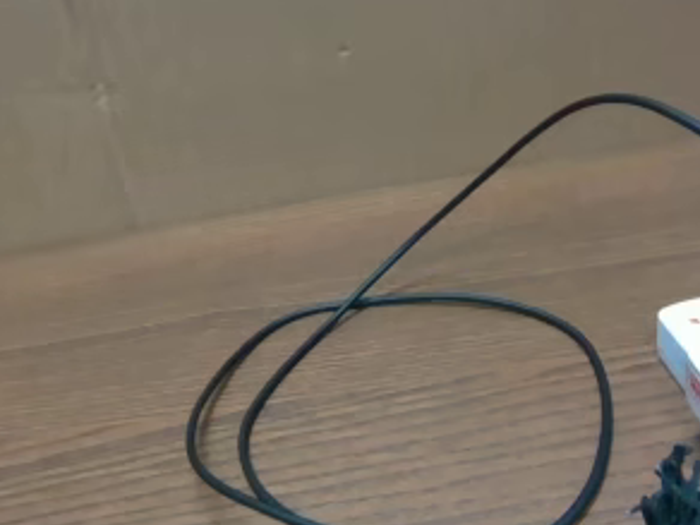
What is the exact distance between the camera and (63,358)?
1.592 feet

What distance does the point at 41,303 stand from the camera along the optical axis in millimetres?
554

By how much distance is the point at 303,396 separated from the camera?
41.5 cm

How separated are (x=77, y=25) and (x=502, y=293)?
14.43 inches

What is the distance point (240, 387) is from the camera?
1.407 ft

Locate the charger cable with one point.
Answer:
[614, 101]

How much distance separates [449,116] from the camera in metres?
0.614

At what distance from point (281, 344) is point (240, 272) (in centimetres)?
10.4

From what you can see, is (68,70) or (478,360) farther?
(68,70)

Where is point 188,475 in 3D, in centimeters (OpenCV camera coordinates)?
(-7.9, 10.3, 37.3)

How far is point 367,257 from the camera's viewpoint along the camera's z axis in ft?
1.764

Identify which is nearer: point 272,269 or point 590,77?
point 272,269

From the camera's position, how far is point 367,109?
0.608 meters

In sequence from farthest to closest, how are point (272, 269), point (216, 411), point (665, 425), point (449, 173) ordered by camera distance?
point (449, 173) > point (272, 269) > point (216, 411) > point (665, 425)

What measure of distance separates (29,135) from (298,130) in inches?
8.54

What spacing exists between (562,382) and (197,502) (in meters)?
0.185

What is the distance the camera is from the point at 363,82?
59.7cm

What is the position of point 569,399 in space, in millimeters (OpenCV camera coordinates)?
(103, 65, 384)

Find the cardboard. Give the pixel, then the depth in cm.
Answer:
(228, 3), 56.4 cm
